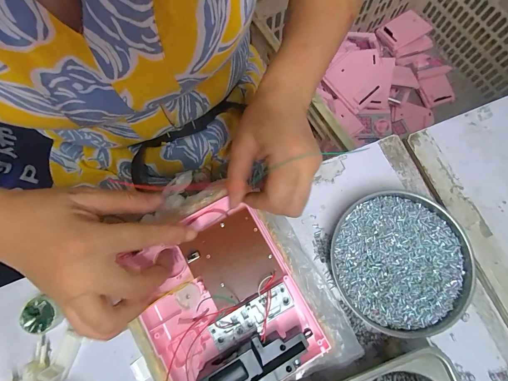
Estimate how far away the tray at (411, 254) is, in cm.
27.2
